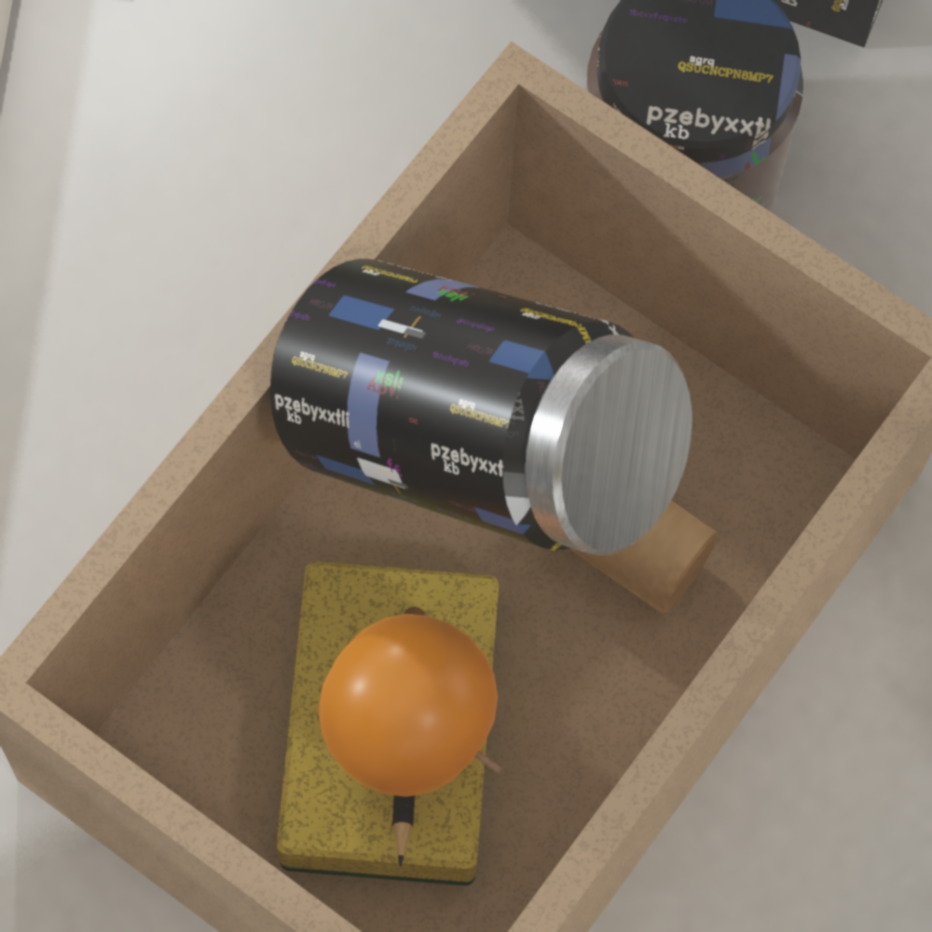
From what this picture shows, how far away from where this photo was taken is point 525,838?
3.485 feet

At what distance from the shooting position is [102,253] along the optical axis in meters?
1.143

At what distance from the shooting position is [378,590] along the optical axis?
1.061 meters

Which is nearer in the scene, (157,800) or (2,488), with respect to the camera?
(157,800)

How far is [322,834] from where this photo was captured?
1030 mm

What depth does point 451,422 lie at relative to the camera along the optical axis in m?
0.931

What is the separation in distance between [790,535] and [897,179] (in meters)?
0.159

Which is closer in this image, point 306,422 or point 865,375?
point 306,422

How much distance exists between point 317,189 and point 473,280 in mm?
74

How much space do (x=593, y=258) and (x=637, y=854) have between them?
23.4cm

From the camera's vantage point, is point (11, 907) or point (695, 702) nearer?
point (695, 702)

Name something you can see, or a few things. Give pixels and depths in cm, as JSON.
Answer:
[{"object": "jar", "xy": [481, 406], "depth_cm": 92.4}]

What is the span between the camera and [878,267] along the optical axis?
1.148 meters

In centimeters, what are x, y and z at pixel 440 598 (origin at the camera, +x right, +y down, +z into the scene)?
(-0.9, 4.8, 106.1)

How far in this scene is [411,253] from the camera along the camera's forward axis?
1051 mm

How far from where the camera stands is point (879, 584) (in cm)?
110.2

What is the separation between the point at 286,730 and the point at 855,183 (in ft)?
1.037

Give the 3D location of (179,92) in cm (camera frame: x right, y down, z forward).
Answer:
(-11.5, -14.9, 116.8)
